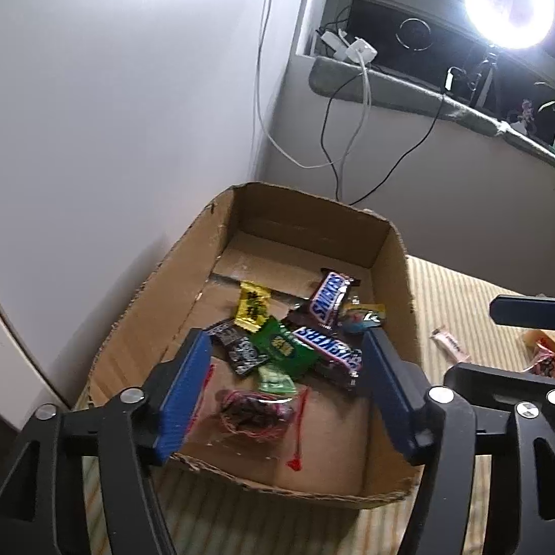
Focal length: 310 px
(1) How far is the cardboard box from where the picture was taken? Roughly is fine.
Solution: Around 338mm.
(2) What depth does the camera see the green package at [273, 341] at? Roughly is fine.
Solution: Around 216mm.
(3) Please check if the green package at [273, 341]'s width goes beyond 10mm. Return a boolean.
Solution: True
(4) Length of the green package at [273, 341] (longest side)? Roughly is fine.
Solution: Around 45mm.
